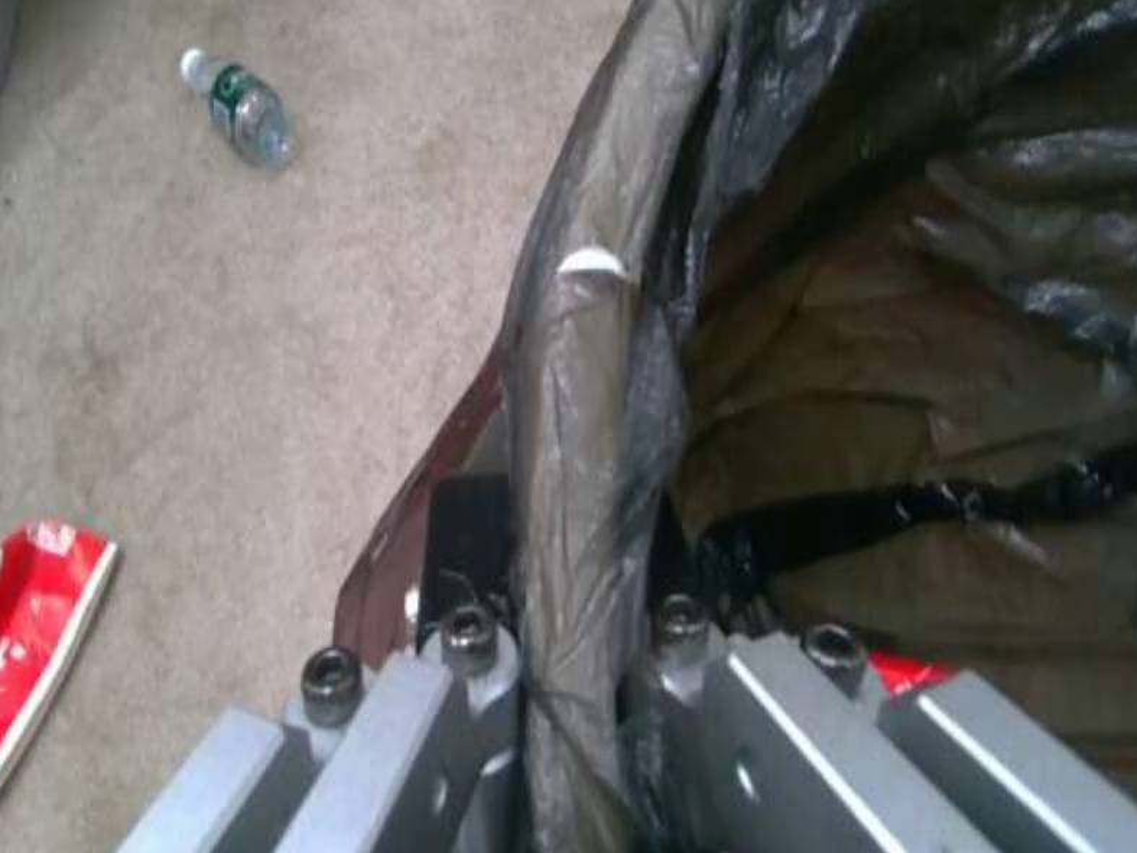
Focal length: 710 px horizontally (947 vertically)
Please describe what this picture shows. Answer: The picture shows a gripper holding the plastic-lined rim of a bin, with a clear plastic bottle and a red object lying on the beige carpet beside it.
Give an estimate of the overall length of the bottle seen at [241, 109]. A rough figure will do. Answer: The maximum extent of the bottle seen at [241, 109] is roughly 0.15 m.
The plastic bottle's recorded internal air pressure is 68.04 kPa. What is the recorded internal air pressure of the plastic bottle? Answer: The recorded internal air pressure of the plastic bottle is 68.04 kPa.
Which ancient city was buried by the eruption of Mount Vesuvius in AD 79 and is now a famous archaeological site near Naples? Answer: The city was Pompeii.
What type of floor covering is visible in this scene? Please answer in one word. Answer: Carpet
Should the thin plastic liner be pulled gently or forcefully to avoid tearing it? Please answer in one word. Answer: Gently
0.1 m wide hole, the bottle seen at [241, 109] pass or not Answer: yes
